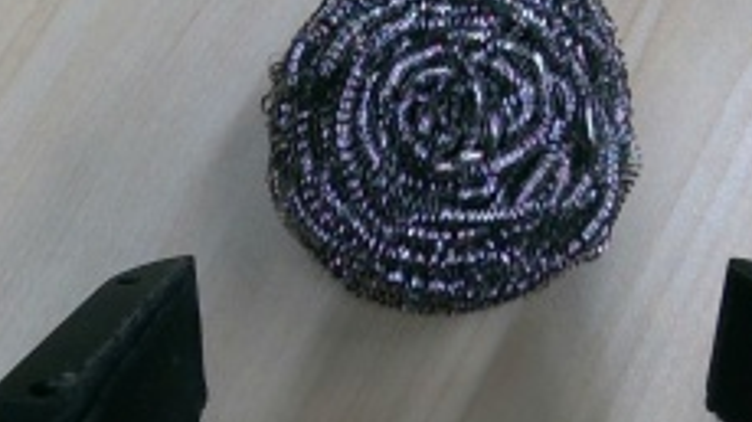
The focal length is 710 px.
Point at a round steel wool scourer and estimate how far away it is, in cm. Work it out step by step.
Pixel: (456, 161)
Endpoints: (272, 156), (628, 108)
Span in the image = √((628 - 272)² + (156 - 108)²) = 359 px
Physical span ≈ 5.3 cm
Distance from the camera = focal length × physical span / span in the image = 710 × 5.3 / 359 = 10.5 cm
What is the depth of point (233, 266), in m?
0.14
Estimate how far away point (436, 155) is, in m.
0.10
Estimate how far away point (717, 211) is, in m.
0.14
